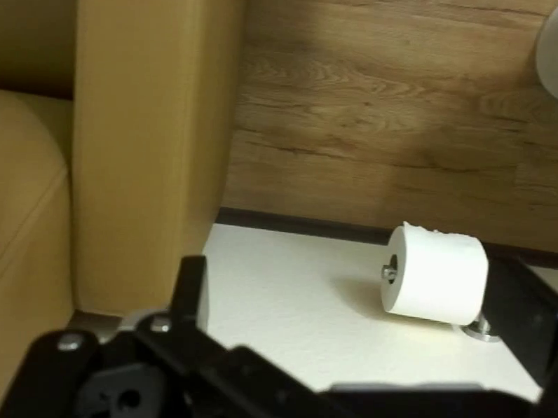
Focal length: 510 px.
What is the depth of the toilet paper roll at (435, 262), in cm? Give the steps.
Actual size ≈ 11.5 cm
Edge pixels: (426, 319), (441, 232)
Size in the image = √((441 − 426)² + (319 − 232)²) = 88 px
Depth = focal length × actual size ÷ size in the image = 510 × 11.5 ÷ 88 = 66.6 cm
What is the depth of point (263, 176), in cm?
114.0
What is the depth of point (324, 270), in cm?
88.1
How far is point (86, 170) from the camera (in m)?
0.460
